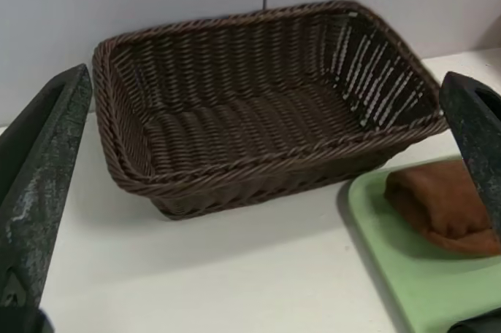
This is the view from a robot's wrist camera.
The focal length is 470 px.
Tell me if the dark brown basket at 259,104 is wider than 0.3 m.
No
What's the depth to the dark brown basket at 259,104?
About 53.0 cm
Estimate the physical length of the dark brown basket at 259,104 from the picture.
About 29.3 cm
